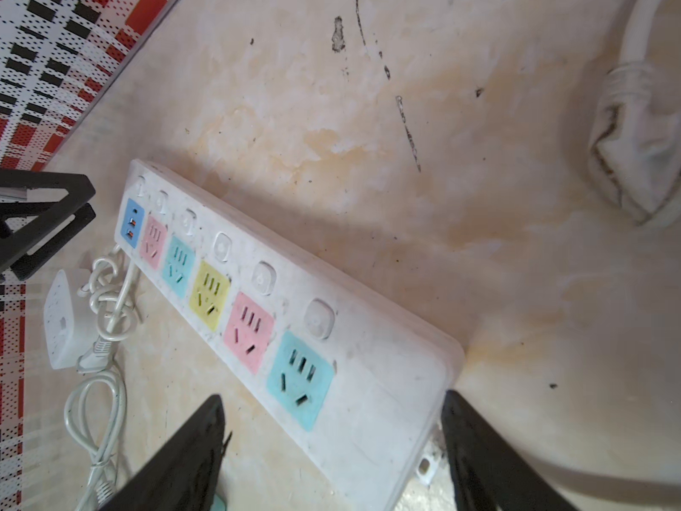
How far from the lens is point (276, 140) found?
0.20 metres

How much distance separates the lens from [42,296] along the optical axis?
475mm

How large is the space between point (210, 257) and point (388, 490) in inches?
6.09

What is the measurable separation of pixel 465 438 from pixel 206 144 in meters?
0.26

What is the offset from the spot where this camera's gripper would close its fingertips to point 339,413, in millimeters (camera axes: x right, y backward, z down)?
(3, -41, 21)

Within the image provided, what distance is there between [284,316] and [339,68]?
0.14 meters

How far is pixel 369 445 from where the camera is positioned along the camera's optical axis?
130 mm

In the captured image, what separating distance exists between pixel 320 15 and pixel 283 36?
0.03 m

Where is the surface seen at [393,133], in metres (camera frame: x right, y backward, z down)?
(0.029, -0.156, -0.062)

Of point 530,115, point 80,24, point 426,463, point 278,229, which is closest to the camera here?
point 530,115

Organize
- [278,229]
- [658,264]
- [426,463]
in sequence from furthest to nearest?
[278,229]
[426,463]
[658,264]

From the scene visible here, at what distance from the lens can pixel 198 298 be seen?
0.19m

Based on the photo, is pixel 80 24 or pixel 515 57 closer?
pixel 515 57

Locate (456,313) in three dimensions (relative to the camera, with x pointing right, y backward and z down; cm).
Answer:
(5.4, -13.8, 2.5)

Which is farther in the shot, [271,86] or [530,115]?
[271,86]

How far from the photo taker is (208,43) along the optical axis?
0.25 metres

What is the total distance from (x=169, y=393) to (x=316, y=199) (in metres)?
0.22

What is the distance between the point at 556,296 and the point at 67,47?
0.59m

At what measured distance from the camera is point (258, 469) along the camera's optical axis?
198mm

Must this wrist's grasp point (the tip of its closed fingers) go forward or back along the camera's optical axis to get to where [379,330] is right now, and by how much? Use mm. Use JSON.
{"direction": "forward", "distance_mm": 32}

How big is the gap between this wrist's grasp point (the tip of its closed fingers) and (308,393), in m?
0.05

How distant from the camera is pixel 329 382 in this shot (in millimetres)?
140

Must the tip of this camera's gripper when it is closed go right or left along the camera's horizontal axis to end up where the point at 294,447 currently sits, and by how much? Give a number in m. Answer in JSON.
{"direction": "left", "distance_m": 0.026}

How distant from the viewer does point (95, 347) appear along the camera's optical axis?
29.1 centimetres

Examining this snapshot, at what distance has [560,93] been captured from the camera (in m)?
0.12

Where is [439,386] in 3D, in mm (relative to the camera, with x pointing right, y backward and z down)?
(38, -114, 47)

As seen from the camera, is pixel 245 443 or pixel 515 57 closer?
pixel 515 57
